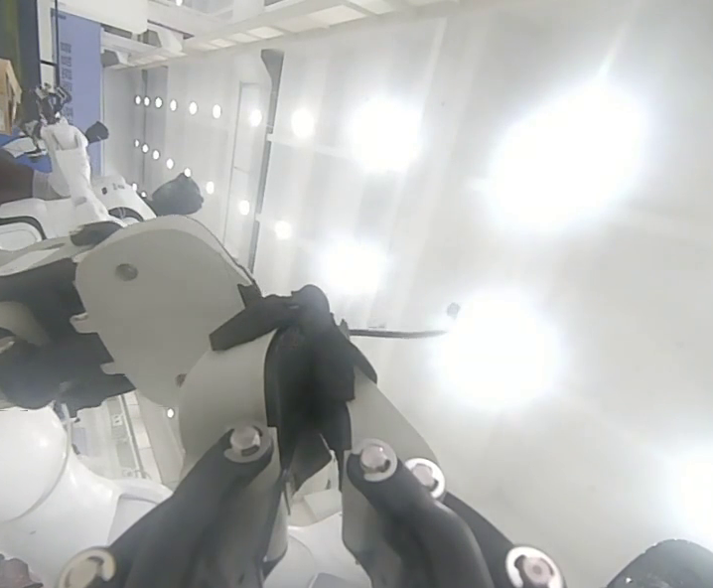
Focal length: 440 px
Question: closer one? the spot at pixel (587,512) / the spot at pixel (215,19)
Answer in a sentence.
Answer: The spot at pixel (587,512) is nearer the lens.

Question: distance between the spot at pixel (556,512) and the spot at pixel (542,169) (meters)? Tell me briefly.
Answer: Roughly 3.27 m in a straight line.

Question: So how far away from us is the spot at pixel (556,512) in this picture (meters)? Answer in a sentence.
Answer: Its depth is about 4.34 m.

Question: What's the z-distance of the spot at pixel (542,169) from the camera (meters)? Tell me briefly.
Answer: Close to 4.25 m.

Question: Estimate how far the spot at pixel (299,105) lies from the spot at pixel (215,19) in the physical scene. [meters] Tell me briefly.
Answer: approx 1.88 m

Question: In terms of depth, which comes first from the camera: the spot at pixel (367,405) or the spot at pixel (621,434)? Answer in a sentence.
Answer: The spot at pixel (367,405) is closer to the camera.

Question: Range to the spot at pixel (299,105) (meters)? Answer in a sentence.
Answer: I'd estimate 6.39 m.

Question: distance from the spot at pixel (587,512) to the spot at pixel (367,405) (meters)? Tell me briefly.
Answer: Around 5.04 m.

